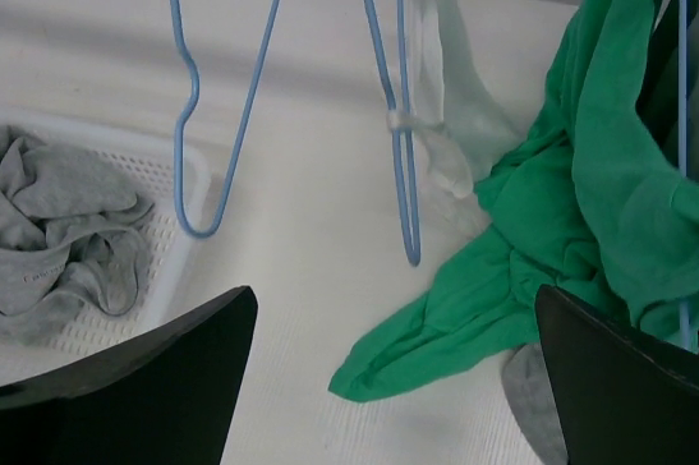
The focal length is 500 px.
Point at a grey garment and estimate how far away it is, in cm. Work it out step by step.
Pixel: (65, 248)
Edge pixels: (69, 147), (69, 320)
Apparent size = 320 - 147 = 173 px
Physical size ≈ 17.9 cm
Distance = focal length · physical size / apparent size = 500 · 17.9 / 173 = 51.7 cm
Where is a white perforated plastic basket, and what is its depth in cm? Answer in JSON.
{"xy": [145, 156], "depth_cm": 49.2}
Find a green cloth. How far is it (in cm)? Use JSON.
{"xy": [596, 219], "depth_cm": 30.6}
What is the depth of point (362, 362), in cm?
48.7
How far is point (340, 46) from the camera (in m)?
0.634
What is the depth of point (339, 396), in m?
0.494
